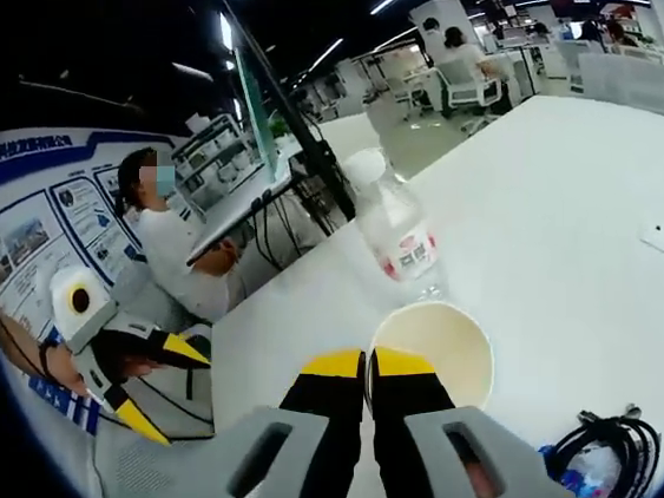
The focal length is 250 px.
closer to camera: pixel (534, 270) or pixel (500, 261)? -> pixel (534, 270)
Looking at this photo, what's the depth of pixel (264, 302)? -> roughly 43.1 centimetres
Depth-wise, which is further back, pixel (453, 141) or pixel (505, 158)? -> pixel (453, 141)
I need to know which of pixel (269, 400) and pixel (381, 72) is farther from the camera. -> pixel (381, 72)
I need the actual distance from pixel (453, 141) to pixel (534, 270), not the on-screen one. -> roughly 268.6 centimetres
